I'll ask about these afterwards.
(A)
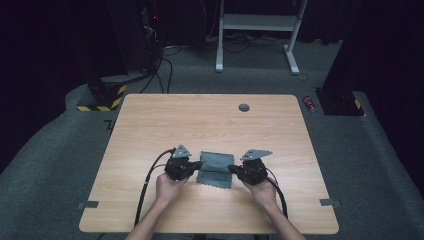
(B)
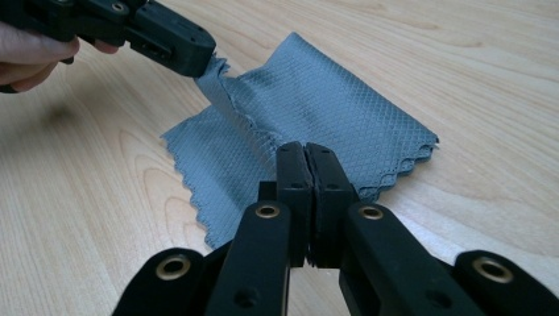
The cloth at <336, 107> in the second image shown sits 15.5cm from the camera.
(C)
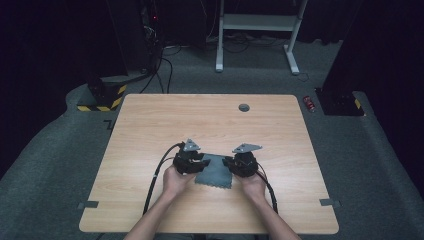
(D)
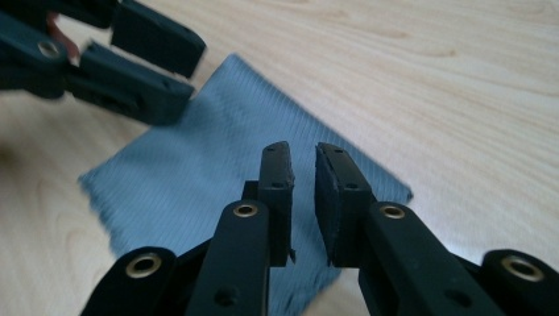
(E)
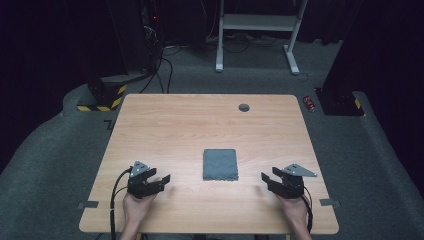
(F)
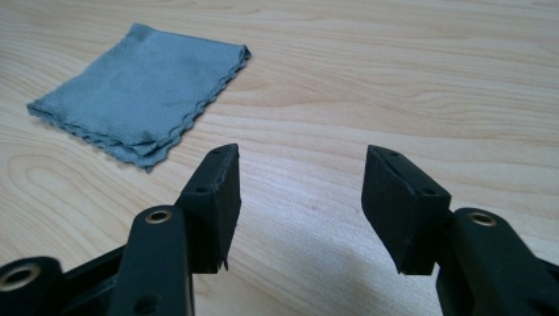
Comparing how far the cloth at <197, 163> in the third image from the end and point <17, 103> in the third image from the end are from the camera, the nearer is the cloth at <197, 163> in the third image from the end.
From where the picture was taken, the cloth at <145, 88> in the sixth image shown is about 21.5cm away.
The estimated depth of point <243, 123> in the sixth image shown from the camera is 18.2cm.
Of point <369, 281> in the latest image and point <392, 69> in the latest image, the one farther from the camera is point <392, 69> in the latest image.
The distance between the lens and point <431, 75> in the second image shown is 18.9cm.
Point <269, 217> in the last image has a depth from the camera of 13.9cm.
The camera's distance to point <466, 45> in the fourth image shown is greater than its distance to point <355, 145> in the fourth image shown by 2.7cm.
